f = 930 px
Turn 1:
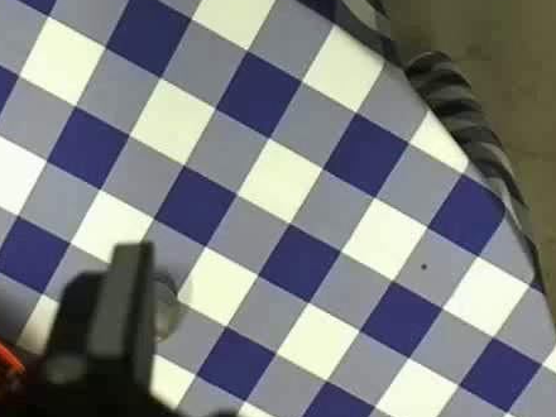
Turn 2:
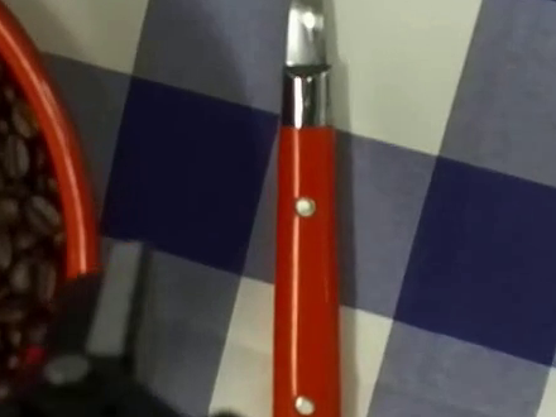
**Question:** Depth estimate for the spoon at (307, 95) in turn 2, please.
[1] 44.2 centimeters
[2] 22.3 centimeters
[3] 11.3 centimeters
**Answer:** 2

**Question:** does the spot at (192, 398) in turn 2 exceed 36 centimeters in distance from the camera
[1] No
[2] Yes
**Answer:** 1

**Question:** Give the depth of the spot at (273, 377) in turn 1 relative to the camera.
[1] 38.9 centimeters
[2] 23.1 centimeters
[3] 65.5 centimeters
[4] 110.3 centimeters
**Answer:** 3

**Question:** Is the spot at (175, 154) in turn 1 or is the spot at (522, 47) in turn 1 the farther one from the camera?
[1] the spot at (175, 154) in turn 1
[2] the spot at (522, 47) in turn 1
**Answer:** 2

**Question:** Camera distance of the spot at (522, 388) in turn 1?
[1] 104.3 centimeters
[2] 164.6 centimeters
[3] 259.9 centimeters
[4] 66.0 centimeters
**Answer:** 4

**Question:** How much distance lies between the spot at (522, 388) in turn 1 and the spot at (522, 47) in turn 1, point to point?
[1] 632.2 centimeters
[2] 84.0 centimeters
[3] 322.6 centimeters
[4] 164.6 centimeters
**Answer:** 2

